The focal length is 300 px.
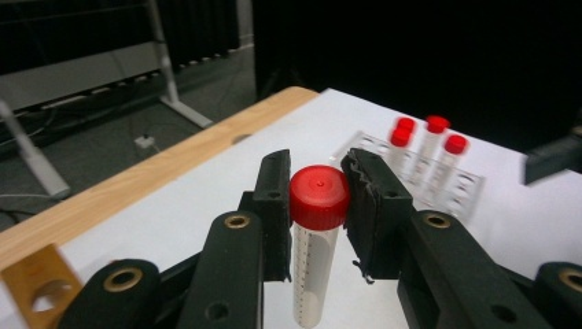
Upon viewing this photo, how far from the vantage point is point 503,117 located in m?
0.857

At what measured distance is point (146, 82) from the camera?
2111mm

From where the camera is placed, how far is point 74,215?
15.18 inches

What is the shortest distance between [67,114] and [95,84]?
0.399 meters

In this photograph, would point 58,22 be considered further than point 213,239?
Yes

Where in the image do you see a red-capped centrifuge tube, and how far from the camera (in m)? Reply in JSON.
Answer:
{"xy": [316, 240], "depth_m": 0.096}

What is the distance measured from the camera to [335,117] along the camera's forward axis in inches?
22.27

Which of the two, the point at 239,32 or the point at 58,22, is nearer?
the point at 58,22

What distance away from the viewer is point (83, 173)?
1344mm

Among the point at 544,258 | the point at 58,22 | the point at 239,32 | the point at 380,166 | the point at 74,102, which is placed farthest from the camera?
the point at 239,32

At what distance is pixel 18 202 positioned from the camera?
120.6cm

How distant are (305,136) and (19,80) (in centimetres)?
145.4

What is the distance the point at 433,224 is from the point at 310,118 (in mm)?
503

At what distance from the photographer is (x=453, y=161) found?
0.969 ft

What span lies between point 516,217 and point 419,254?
414 mm

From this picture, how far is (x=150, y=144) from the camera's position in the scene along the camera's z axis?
58.77 inches

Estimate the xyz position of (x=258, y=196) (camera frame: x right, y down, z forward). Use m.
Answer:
(-0.008, 0.008, 0.076)

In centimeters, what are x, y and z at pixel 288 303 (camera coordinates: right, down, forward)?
(-0.2, 13.3, 28.5)
